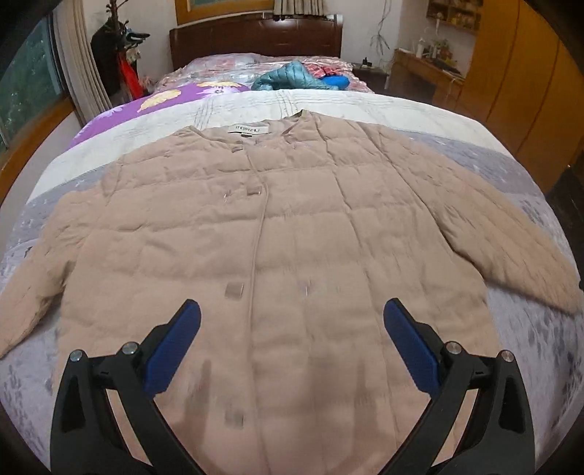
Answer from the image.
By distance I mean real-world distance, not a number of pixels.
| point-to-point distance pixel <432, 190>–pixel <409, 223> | 74 millimeters |
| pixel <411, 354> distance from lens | 77 millimeters |
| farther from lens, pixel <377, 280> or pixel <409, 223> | pixel <409, 223> |
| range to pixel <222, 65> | 1410 millimeters |
